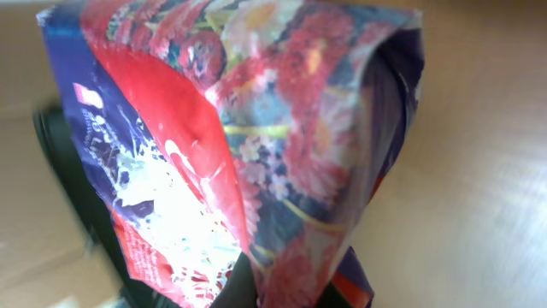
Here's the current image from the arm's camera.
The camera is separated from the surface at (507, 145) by 17.1 centimetres.
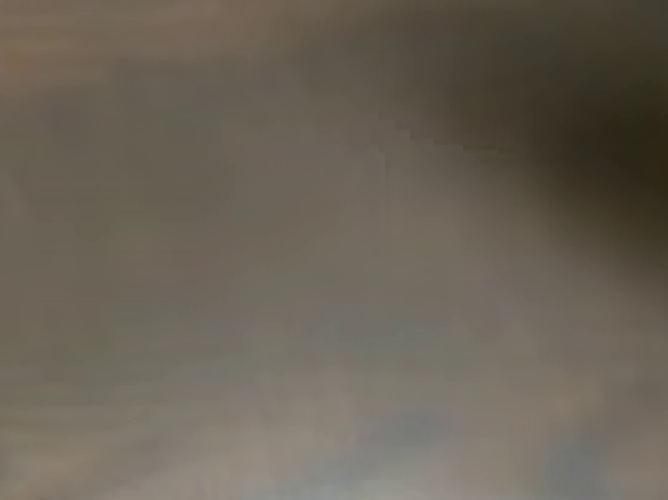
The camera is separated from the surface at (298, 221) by 35.5 centimetres.
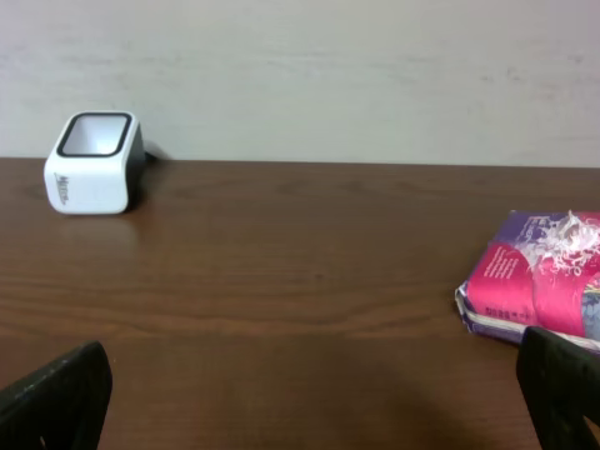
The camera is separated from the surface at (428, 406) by 27.1 centimetres.
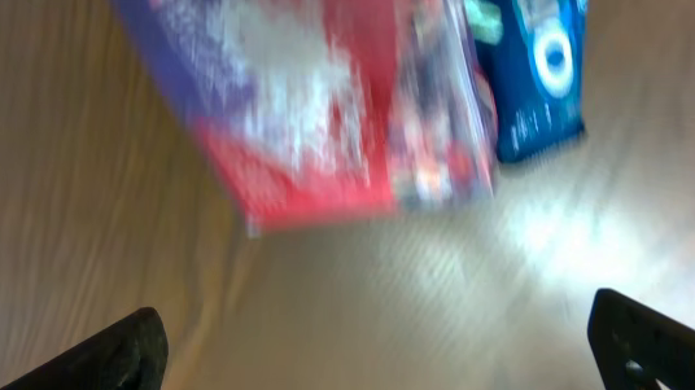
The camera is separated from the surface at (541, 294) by 26.9 centimetres.
